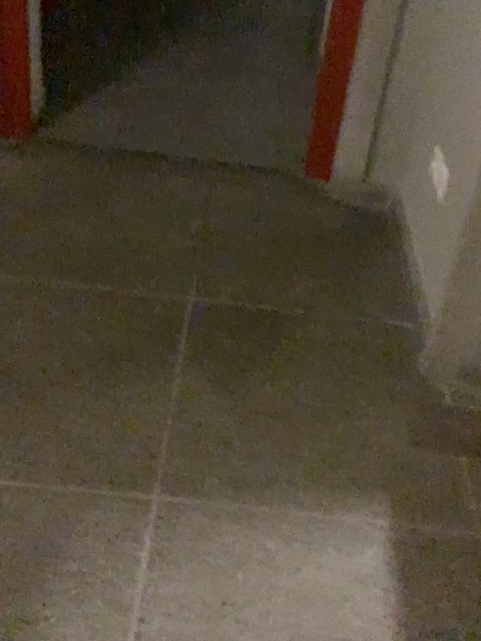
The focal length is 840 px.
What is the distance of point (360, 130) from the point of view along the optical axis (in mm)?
2709

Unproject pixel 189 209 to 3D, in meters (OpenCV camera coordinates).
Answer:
(-0.16, -0.35, 2.68)

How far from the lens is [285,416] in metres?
1.98

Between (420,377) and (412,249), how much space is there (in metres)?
0.49

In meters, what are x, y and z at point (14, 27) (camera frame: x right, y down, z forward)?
(-0.73, -0.95, 2.66)

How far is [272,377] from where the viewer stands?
6.84ft

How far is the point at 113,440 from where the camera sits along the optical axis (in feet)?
6.12

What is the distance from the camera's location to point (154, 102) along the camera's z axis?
10.7 ft

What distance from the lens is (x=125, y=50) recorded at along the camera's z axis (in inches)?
145

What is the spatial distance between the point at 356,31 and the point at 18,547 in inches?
68.0

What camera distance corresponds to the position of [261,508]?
69.6 inches

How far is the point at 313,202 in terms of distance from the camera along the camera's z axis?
2807 mm

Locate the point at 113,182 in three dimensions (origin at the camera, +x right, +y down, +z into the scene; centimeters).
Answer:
(-42, -46, 276)

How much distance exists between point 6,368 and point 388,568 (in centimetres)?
96

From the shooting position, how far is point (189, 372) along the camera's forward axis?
2060 millimetres

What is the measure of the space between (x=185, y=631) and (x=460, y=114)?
1.46 meters

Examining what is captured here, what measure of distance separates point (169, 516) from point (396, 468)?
20.4 inches

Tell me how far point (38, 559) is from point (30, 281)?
2.90 feet
